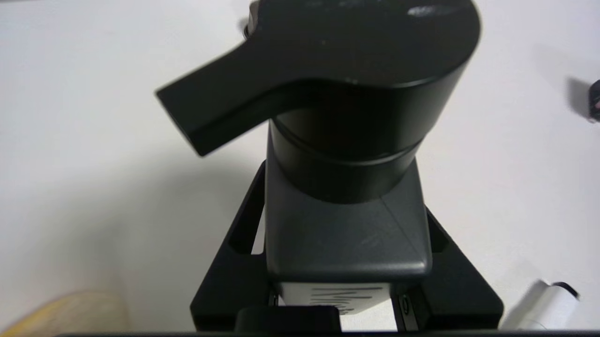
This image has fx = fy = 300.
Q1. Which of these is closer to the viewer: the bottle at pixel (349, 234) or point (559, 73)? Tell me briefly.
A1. The bottle at pixel (349, 234), by the look of it.

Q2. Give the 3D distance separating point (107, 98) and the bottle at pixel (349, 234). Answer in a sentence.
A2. It's about 9.1 in.

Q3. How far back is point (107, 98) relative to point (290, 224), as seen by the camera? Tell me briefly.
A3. 5.5 in, approximately.

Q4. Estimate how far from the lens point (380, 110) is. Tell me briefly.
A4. Looks like 2.4 in.

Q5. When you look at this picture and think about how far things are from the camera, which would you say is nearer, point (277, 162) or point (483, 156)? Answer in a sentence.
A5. Point (277, 162) is in front.

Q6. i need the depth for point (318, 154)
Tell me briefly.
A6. Looks like 3.1 in.

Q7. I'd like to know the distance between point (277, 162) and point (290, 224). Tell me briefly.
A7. Around 0.8 in, point to point.

